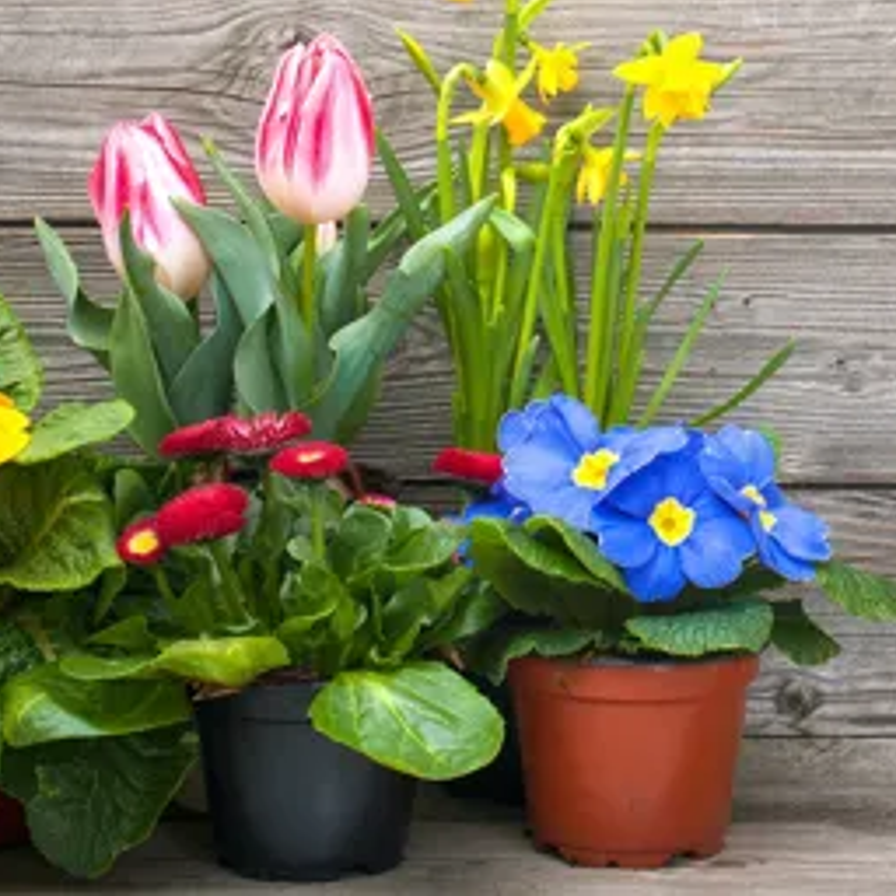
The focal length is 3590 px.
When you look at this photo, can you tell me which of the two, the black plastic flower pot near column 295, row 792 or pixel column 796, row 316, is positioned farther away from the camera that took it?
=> Pixel column 796, row 316
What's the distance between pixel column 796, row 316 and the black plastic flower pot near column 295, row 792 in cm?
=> About 34 cm
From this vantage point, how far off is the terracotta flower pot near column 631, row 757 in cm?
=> About 143 cm
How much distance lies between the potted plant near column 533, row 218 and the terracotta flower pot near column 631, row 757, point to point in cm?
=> About 27 cm
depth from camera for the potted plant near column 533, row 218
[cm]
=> About 159 cm
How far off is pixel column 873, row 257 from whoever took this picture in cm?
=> About 162 cm
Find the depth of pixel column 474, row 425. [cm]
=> About 155 cm
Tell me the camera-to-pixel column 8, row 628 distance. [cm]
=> About 139 cm
